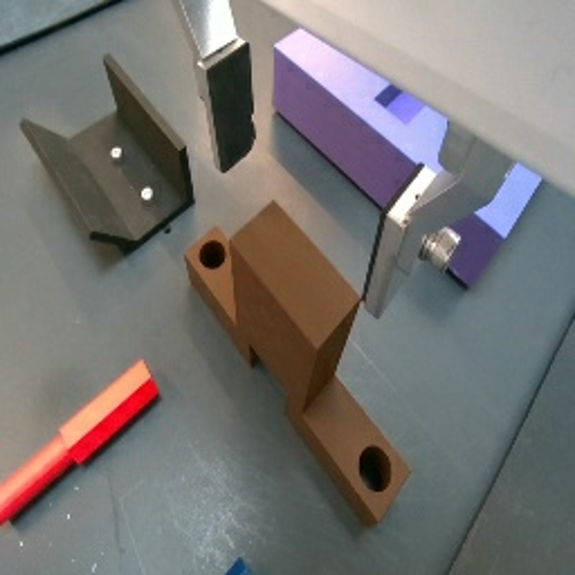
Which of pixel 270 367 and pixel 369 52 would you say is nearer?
pixel 369 52

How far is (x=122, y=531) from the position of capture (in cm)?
20.5

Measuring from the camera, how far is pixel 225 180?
1.055 ft

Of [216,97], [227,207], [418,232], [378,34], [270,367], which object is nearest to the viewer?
[378,34]

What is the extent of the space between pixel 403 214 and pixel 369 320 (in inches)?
6.68

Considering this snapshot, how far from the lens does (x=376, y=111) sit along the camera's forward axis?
0.289 meters

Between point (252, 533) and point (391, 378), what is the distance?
0.403 ft

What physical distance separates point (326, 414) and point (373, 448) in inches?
1.24

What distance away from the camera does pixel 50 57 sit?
15.06 inches

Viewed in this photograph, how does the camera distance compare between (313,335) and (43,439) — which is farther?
(43,439)

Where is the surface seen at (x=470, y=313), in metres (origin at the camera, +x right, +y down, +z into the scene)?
(0.151, 0.016, 0.278)

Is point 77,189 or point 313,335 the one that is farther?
point 77,189

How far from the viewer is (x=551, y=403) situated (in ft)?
0.768

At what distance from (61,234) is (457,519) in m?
0.332

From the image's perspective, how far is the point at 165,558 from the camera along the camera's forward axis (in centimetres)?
20.1

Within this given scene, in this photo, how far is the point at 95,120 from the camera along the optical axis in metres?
0.345

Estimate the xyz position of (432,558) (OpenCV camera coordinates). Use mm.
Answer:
(91, 122, 208)

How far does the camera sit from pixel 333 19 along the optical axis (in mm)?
80

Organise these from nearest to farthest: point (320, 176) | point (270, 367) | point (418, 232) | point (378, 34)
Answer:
point (378, 34) < point (418, 232) < point (270, 367) < point (320, 176)

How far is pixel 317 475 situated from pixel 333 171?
0.207 m

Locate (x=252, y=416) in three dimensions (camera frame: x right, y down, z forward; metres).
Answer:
(-0.019, 0.066, 0.236)

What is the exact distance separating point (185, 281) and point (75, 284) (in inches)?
3.33

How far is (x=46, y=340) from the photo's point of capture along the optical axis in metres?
0.250
